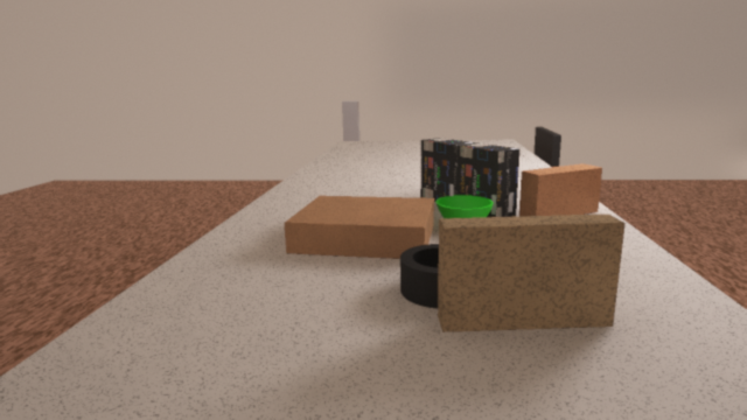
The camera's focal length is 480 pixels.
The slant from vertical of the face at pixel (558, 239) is 0°.
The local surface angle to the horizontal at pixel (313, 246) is 90°.
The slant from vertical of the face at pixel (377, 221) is 88°.
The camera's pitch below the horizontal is 15°.
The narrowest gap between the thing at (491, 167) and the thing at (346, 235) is 11.8 cm.
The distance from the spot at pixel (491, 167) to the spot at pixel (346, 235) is 34.9 cm.
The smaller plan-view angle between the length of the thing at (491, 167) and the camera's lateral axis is 58°.
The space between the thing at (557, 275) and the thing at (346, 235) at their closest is 19.0 cm.
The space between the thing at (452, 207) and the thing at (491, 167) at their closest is 1.5 cm.
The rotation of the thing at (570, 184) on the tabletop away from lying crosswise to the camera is 22°.
